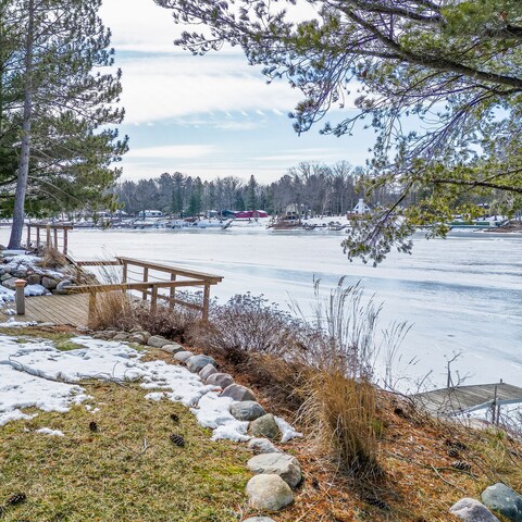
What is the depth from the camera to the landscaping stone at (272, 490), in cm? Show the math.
Opposite edges: (245, 492), (293, 492)
Real size across the view ≈ 21.3 cm
Apparent size = 293 - 245 = 48 px
Focal length ≈ 430 px
Depth = focal length * real size / apparent size = 430 * 21.3 / 48 = 190.8 cm
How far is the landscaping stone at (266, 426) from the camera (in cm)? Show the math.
Opposite edges: (248, 431), (280, 431)
Real size across the view ≈ 19.4 cm
Apparent size = 280 - 248 = 32 px
Depth = focal length * real size / apparent size = 430 * 19.4 / 32 = 260.7 cm
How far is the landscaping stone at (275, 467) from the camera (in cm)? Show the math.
Opposite edges: (249, 458), (302, 479)
Real size across the view ≈ 27.7 cm
Apparent size = sqrt((302 - 249)^2 + (479 - 458)^2) = 57 px
Depth = focal length * real size / apparent size = 430 * 27.7 / 57 = 209.0 cm
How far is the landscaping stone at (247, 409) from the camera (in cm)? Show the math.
Opposite edges: (228, 411), (265, 411)
Real size across the view ≈ 23.4 cm
Apparent size = 265 - 228 = 37 px
Depth = focal length * real size / apparent size = 430 * 23.4 / 37 = 271.9 cm
